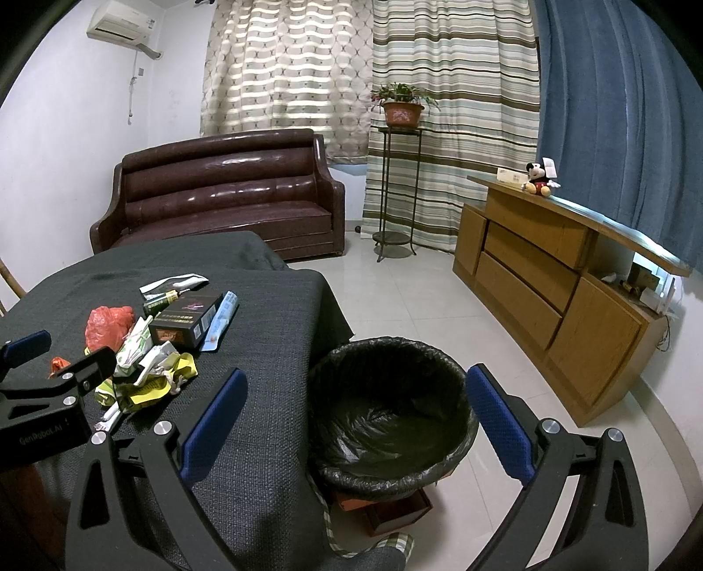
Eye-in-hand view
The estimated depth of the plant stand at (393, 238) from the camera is 1926 mm.
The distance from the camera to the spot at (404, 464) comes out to 293 mm.
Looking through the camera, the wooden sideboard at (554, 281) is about 827 mm away.
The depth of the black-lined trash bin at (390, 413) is 416 mm.
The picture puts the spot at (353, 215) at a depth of 2347 mm.
